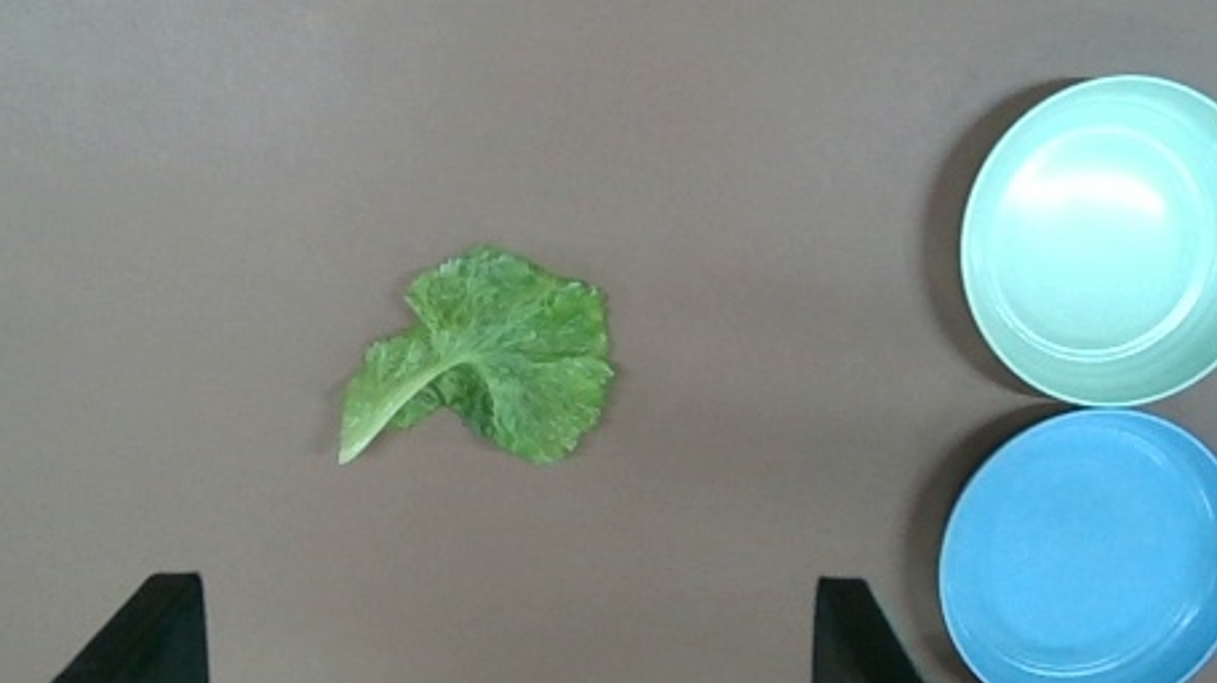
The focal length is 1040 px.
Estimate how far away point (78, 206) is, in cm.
59.1
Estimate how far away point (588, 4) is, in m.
0.602
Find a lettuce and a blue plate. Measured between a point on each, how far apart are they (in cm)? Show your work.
Lettuce: pixel (503, 348), depth ≈ 60.6 cm
Blue plate: pixel (1095, 540), depth ≈ 65.0 cm
Difference across the image ≈ 39.2 cm
Depth difference = 65.0 − 60.6 = 4.4 cm
Total distance = √(difference across the image² + depth difference²) = √(39.2² + 4.4²) = 39.4 cm
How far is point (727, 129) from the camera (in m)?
0.615
